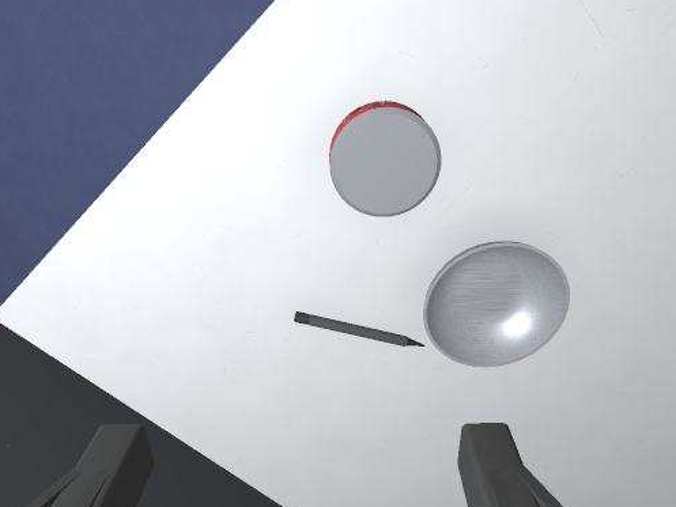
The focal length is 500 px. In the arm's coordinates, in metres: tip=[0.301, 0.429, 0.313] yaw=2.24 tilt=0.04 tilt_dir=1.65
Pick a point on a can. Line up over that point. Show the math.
Can: pixel (384, 159)
Where the gripper would land: (322, 123)
Gap right in the picture ≈ 0.046 m
Gap up in the picture ≈ -0.020 m
Picture right, in the arm's axes = (cos(yaw), sin(yaw)) = (cos(2.24), sin(2.24)) = (-0.620, 0.784)
Picture up, in the arm's axes = (-sin(yaw), cos(yaw)) = (-0.784, -0.620)
Move = gap right × picture right + gap up × picture up = 0.046 × (-0.620, 0.784) + (-0.020) × (-0.784, -0.620) = (-0.013, 0.048) m
New position = tip + move = (0.301, 0.429) + (-0.013, 0.048) = (0.288, 0.477) m
Distance to move = √((-0.013)² + 0.048²) = 0.050 m
Already lined up (within 0.02 m)? 0.050 ≥ 0.02, so no
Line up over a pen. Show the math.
Pen: pixel (355, 329)
Where the gripper would land: (322, 123)
Gap right in the picture ≈ 0.025 m
Gap up in the picture ≈ -0.191 m
Picture right, in the arm's axes = (cos(yaw), sin(yaw)) = (cos(2.24), sin(2.24)) = (-0.620, 0.784)
Picture up, in the arm's axes = (-sin(yaw), cos(yaw)) = (-0.784, -0.620)
Move = gap right × picture right + gap up × picture up = 0.025 × (-0.620, 0.784) + (-0.191) × (-0.784, -0.620) = (0.134, 0.138) m
New position = tip + move = (0.301, 0.429) + (0.134, 0.138) = (0.435, 0.567) m
Distance to move = √(0.134² + 0.138²) = 0.192 m
Already lined up (within 0.02 m)? 0.192 ≥ 0.02, so no
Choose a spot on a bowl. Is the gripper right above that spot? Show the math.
Bowl: pixel (495, 303)
Where the gripper would land: (322, 123)
Gap right in the picture ≈ 0.158 m
Gap up in the picture ≈ -0.170 m
Picture right, in the arm's axes = (cos(yaw), sin(yaw)) = (cos(2.24), sin(2.24)) = (-0.620, 0.784)
Picture up, in the arm's axes = (-sin(yaw), cos(yaw)) = (-0.784, -0.620)
Move = gap right × picture right + gap up × picture up = 0.158 × (-0.620, 0.784) + (-0.170) × (-0.784, -0.620) = (0.035, 0.229) m
New position = tip + move = (0.301, 0.429) + (0.035, 0.229) = (0.336, 0.658) m
Distance to move = √(0.035² + 0.229²) = 0.232 m
Lined up (within 0.02 m)? 0.232 ≥ 0.02, so no
